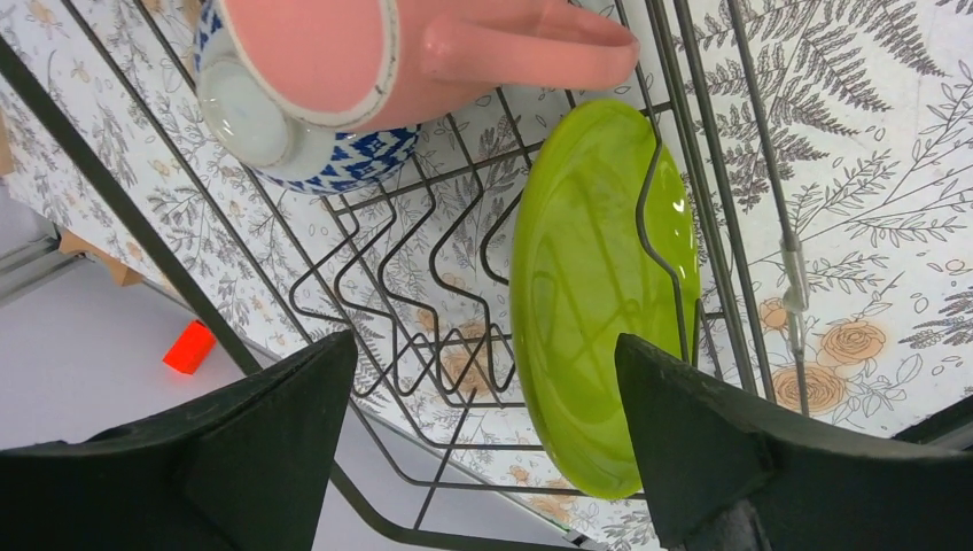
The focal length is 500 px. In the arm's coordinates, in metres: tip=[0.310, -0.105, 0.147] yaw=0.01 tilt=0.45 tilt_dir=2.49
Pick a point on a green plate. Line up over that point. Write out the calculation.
Green plate: pixel (592, 293)
Spot straight below the gripper: (581, 175)
Error right in the image ≈ 0.025 m
Error up in the image ≈ -0.009 m
Image right, in the arm's axes = (cos(yaw), sin(yaw)) = (cos(0.01), sin(0.01)) = (1.000, 0.010)
Image up, in the arm's axes = (-sin(yaw), cos(yaw)) = (-0.010, 1.000)
Move = error right × image right + error up × image up = 0.025 × (1.000, 0.010) + (-0.009) × (-0.010, 1.000) = (0.025, -0.009) m
Goal = tip + move = (0.310, -0.105) + (0.025, -0.009) = (0.335, -0.114) m
Length of the move = √(0.025² + (-0.009)²) = 0.027 m
Lined up already (within 0.02 m)? 0.027 ≥ 0.02, so no
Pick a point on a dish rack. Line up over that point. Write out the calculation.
Dish rack: pixel (680, 63)
Spot straight below the gripper: (581, 175)
Error right in the image ≈ 0.039 m
Error up in the image ≈ 0.059 m
Image right, in the arm's axes = (cos(yaw), sin(yaw)) = (cos(0.01), sin(0.01)) = (1.000, 0.010)
Image up, in the arm's axes = (-sin(yaw), cos(yaw)) = (-0.010, 1.000)
Move = error right × image right + error up × image up = 0.039 × (1.000, 0.010) + 0.059 × (-0.010, 1.000) = (0.038, 0.059) m
Goal = tip + move = (0.310, -0.105) + (0.038, 0.059) = (0.348, -0.046) m
Length of the move = √(0.038² + 0.059²) = 0.070 m
Lined up already (within 0.02 m)? 0.070 ≥ 0.02, so no
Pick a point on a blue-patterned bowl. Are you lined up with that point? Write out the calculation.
Blue-patterned bowl: pixel (319, 161)
Spot straight below the gripper: (581, 175)
Error right in the image ≈ -0.109 m
Error up in the image ≈ 0.018 m
Image right, in the arm's axes = (cos(yaw), sin(yaw)) = (cos(0.01), sin(0.01)) = (1.000, 0.010)
Image up, in the arm's axes = (-sin(yaw), cos(yaw)) = (-0.010, 1.000)
Move = error right × image right + error up × image up = -0.109 × (1.000, 0.010) + 0.018 × (-0.010, 1.000) = (-0.109, 0.017) m
Goal = tip + move = (0.310, -0.105) + (-0.109, 0.017) = (0.201, -0.088) m
Length of the move = √((-0.109)² + 0.017²) = 0.110 m
Lined up (within 0.02 m)? 0.110 ≥ 0.02, so no
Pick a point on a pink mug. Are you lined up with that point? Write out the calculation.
Pink mug: pixel (370, 66)
Spot straight below the gripper: (581, 175)
Error right in the image ≈ -0.033 m
Error up in the image ≈ 0.075 m
Image right, in the arm's axes = (cos(yaw), sin(yaw)) = (cos(0.01), sin(0.01)) = (1.000, 0.010)
Image up, in the arm's axes = (-sin(yaw), cos(yaw)) = (-0.010, 1.000)
Move = error right × image right + error up × image up = -0.033 × (1.000, 0.010) + 0.075 × (-0.010, 1.000) = (-0.034, 0.075) m
Goal = tip + move = (0.310, -0.105) + (-0.034, 0.075) = (0.276, -0.030) m
Length of the move = √((-0.034)² + 0.075²) = 0.082 m
Lined up (within 0.02 m)? 0.082 ≥ 0.02, so no
